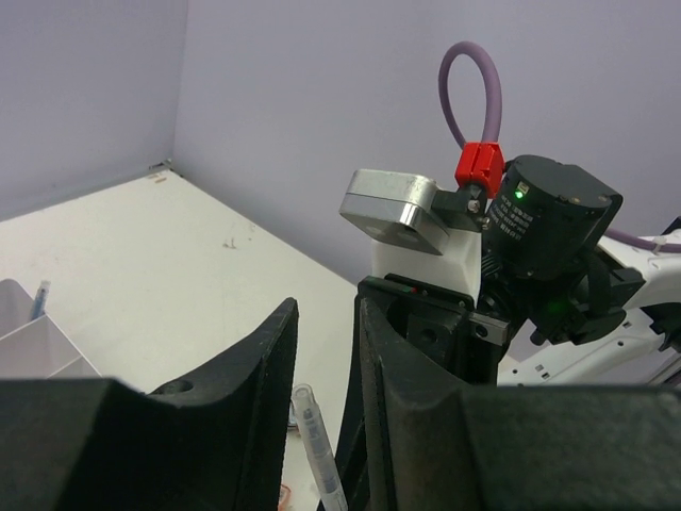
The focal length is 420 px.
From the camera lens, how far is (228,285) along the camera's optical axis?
69.6cm

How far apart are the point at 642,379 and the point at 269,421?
30.22 inches

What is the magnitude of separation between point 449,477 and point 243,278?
0.711 metres

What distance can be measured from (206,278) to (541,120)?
0.576 meters

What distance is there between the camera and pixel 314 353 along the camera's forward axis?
0.646 metres

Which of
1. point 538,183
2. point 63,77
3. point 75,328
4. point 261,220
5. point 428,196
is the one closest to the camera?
point 428,196

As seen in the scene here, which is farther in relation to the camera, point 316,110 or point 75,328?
point 316,110

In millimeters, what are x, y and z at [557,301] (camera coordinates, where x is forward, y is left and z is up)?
(279, -142, -29)

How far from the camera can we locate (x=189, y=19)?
784mm

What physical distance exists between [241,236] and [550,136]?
562mm

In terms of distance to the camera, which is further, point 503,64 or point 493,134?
point 503,64

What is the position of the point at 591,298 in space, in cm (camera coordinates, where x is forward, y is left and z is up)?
(27.1, -16.1, -2.6)

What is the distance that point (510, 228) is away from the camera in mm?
235

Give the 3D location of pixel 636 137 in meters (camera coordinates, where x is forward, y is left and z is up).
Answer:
(0.562, -0.397, 0.165)

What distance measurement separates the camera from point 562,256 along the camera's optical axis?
0.234 meters

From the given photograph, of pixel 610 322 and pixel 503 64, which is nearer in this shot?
pixel 610 322

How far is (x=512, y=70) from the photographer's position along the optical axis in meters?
0.593

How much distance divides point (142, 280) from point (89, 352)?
14.6 centimetres

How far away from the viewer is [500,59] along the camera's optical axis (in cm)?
59.3

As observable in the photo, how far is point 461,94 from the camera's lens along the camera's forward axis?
636mm

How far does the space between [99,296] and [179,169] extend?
0.449m

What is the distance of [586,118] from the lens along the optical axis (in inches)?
22.73

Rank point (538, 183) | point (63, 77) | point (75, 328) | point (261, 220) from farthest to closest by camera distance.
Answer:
point (261, 220)
point (63, 77)
point (75, 328)
point (538, 183)
